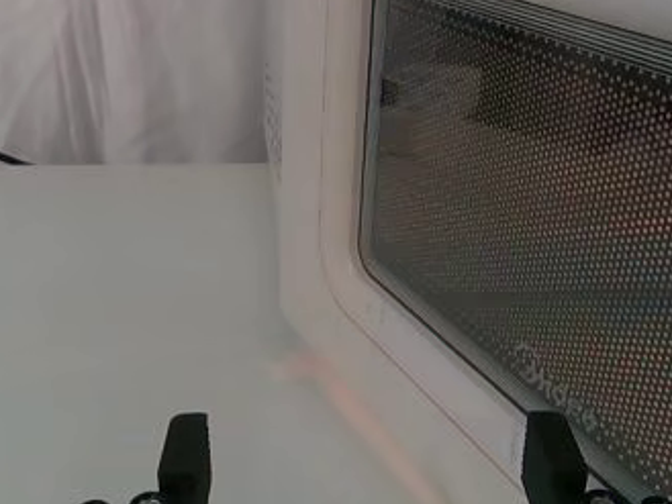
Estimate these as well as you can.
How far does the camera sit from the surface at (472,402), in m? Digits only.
0.277
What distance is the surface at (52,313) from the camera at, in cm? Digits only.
42.3
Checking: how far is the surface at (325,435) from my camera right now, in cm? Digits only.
34.9
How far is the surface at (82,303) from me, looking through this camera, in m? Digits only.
0.435
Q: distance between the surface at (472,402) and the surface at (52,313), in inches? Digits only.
9.6
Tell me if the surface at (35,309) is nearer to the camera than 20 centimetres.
No.
